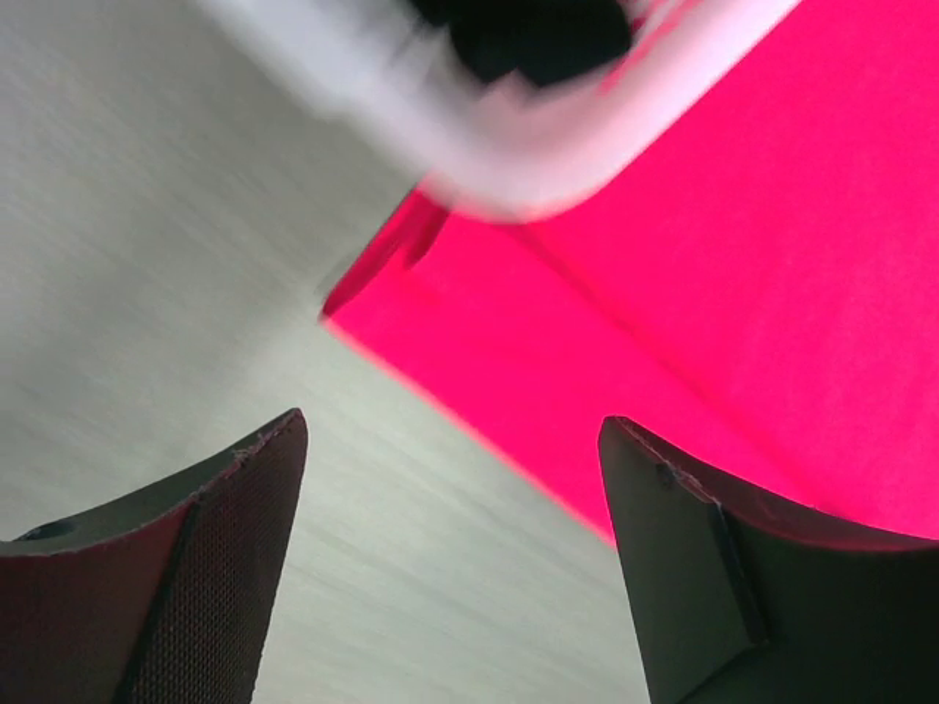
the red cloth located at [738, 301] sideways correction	Right 144 mm
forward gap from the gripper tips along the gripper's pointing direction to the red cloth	129 mm
